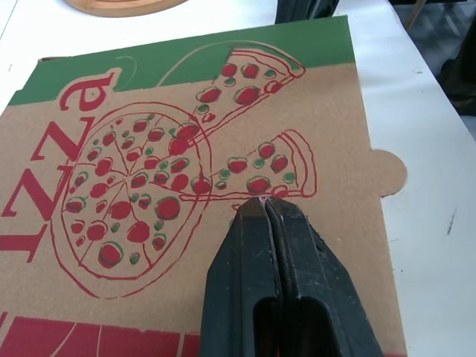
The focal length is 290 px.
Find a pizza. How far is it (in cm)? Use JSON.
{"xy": [123, 217], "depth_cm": 12.1}
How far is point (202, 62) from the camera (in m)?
0.162
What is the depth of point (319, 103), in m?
0.124
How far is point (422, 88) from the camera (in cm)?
24.3
